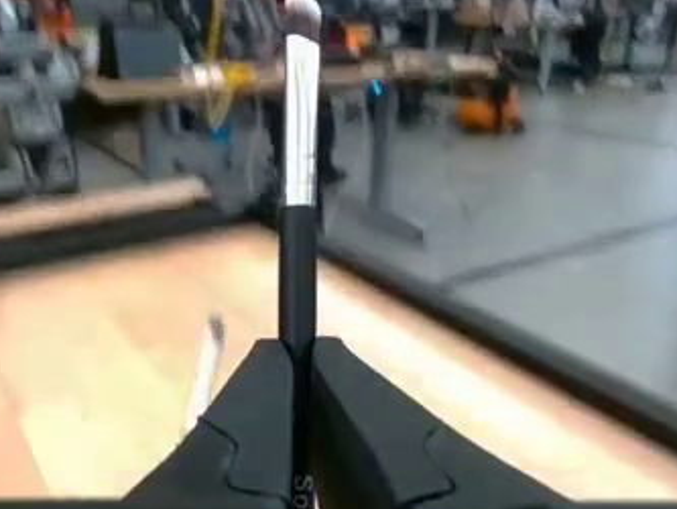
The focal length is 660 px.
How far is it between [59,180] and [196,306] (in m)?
1.751

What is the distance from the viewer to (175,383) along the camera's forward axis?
41.6 centimetres

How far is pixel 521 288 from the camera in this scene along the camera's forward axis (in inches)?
102.90

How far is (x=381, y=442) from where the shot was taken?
7.1cm

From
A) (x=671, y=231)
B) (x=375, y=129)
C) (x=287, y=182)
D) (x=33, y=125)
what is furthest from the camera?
(x=671, y=231)

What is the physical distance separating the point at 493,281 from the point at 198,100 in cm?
131.2

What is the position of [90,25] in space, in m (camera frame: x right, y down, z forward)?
(-0.800, -0.742, 2.028)

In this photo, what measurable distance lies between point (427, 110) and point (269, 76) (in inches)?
99.16

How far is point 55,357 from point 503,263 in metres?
2.543

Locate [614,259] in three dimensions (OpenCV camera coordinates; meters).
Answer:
(1.119, 0.021, 2.931)

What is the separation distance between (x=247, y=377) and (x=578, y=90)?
6.300 meters

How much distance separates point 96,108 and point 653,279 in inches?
86.37

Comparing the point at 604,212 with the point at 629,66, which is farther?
the point at 629,66

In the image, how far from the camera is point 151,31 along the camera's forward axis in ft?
6.944

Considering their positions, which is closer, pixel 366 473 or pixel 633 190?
pixel 366 473

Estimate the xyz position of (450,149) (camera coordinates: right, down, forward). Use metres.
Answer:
(0.714, -0.691, 4.523)

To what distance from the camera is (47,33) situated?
188.2cm

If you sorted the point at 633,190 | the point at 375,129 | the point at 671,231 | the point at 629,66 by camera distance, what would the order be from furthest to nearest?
the point at 629,66 > the point at 633,190 > the point at 671,231 > the point at 375,129

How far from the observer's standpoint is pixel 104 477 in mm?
329

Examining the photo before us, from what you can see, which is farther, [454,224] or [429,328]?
[454,224]

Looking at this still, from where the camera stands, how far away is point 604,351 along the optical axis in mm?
2222

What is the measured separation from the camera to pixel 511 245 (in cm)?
303.0

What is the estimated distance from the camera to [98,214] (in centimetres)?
65.1
